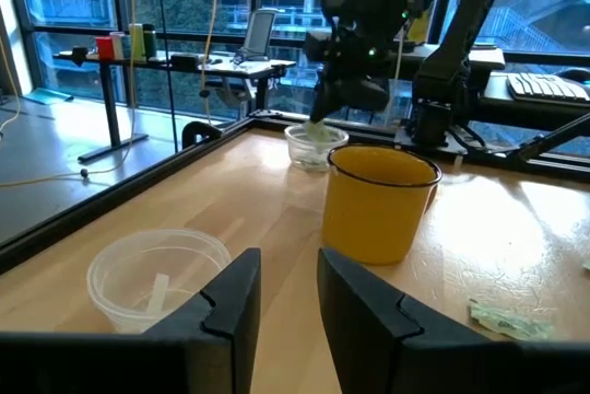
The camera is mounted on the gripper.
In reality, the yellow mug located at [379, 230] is 9.5 centimeters wide.
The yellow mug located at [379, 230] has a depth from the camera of 34.2 centimeters.
